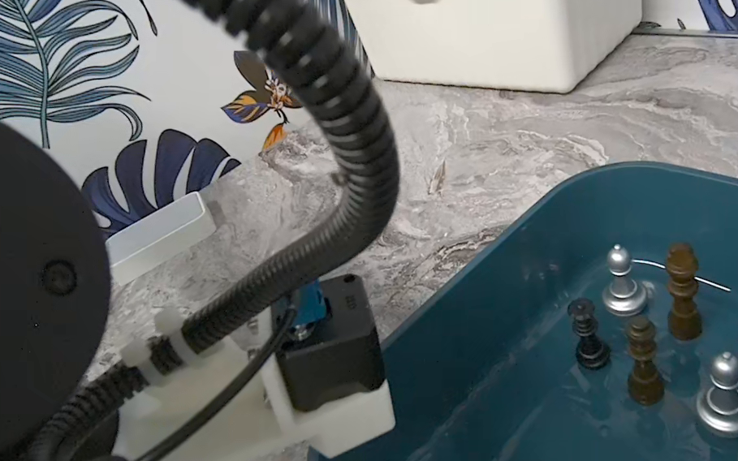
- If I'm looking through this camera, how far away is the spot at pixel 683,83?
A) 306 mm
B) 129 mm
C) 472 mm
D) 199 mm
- C
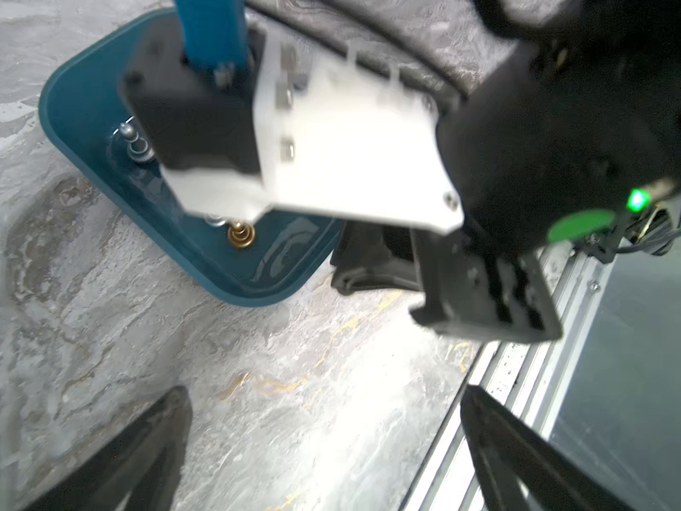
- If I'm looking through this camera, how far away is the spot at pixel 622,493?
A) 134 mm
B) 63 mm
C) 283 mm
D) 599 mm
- C
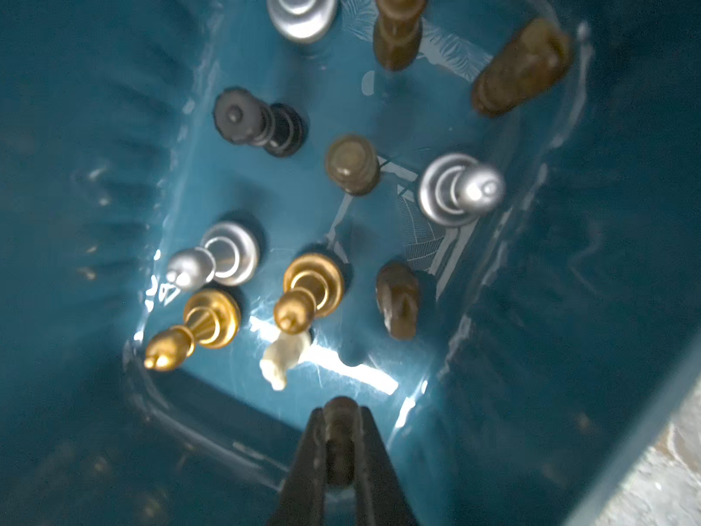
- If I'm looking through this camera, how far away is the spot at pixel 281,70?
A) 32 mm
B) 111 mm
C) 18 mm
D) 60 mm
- B
